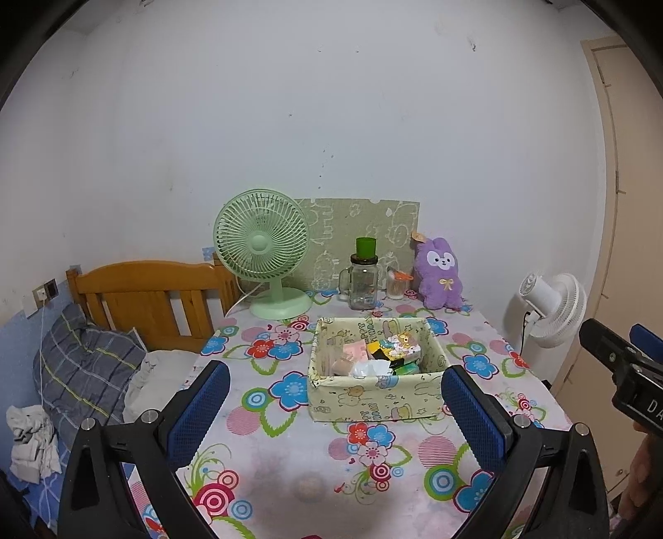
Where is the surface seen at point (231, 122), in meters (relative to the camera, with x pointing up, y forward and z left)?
(0.501, 0.597, 0.309)

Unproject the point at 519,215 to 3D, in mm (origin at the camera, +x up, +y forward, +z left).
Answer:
(271, 726, -676)

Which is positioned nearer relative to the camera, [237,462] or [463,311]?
[237,462]

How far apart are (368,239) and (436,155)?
1.195ft

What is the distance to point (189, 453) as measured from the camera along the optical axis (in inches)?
2.54

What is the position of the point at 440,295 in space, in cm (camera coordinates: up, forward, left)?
(-1.6, 66.7, -29.6)

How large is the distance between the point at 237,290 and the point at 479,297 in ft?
2.79

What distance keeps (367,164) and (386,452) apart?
69.7 cm

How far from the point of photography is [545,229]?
74.1cm

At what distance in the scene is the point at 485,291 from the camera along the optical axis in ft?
2.74

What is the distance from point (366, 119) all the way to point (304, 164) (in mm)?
226

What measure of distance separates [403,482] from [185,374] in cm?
54.0

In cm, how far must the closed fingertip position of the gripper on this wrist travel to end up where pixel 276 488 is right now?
25.0

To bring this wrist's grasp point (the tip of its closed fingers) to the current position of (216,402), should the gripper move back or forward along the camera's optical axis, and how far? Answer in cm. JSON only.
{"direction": "back", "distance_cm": 3.7}

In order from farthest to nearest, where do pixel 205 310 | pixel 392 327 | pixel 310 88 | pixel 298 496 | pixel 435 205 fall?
pixel 205 310 > pixel 435 205 > pixel 310 88 > pixel 392 327 > pixel 298 496

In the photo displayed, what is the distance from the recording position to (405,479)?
250 millimetres

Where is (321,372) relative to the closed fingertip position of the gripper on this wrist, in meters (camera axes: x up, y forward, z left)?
(-0.092, 0.249, 0.019)

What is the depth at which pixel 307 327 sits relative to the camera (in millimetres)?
608

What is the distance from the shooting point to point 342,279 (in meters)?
0.78

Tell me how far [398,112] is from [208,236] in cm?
70.1

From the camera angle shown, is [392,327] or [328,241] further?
[328,241]

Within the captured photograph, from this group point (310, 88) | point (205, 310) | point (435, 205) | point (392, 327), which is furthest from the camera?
point (205, 310)

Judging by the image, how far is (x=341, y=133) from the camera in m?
0.63

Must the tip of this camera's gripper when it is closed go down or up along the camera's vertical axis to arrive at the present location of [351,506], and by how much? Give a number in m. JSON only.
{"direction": "down", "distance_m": 0.221}

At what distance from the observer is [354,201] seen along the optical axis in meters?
0.72

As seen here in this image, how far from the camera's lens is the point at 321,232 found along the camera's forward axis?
2.459ft
